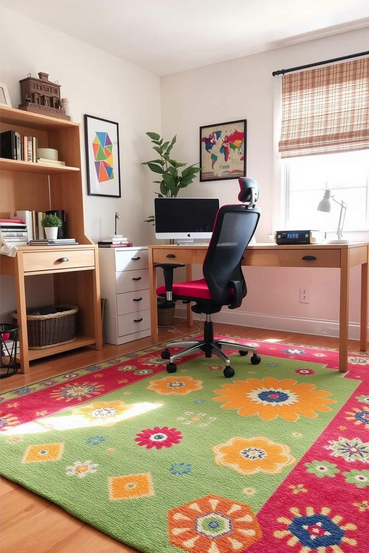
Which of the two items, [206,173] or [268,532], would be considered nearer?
[268,532]

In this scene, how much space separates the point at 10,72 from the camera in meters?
3.06

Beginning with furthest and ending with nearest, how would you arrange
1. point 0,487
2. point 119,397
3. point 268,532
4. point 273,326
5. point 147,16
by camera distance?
point 273,326 > point 147,16 > point 119,397 > point 0,487 > point 268,532

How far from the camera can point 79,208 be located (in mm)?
3213

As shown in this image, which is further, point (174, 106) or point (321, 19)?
point (174, 106)

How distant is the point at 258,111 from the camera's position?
12.5ft

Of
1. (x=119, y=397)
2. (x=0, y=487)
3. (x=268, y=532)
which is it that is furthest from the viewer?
(x=119, y=397)

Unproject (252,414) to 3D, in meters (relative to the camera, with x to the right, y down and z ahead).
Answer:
(0.32, 0.65, 2.04)

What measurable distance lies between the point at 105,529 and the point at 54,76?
3202 mm

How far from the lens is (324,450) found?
1679 mm

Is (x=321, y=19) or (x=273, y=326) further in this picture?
(x=273, y=326)

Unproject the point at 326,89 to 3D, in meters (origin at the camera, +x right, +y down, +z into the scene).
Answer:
(1.12, -1.48, 3.42)

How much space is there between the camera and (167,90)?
4383mm

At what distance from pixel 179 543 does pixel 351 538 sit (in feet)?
1.55

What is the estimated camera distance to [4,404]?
7.26 ft

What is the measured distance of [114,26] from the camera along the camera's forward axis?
10.8 feet

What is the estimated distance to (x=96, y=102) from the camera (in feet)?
12.3

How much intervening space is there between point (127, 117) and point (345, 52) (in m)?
1.92

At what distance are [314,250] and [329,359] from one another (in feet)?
2.53

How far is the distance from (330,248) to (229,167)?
5.54ft

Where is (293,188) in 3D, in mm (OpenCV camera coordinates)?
(932, -751, 3711)

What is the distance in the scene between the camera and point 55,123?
3053 millimetres

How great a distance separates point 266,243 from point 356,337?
1.05m
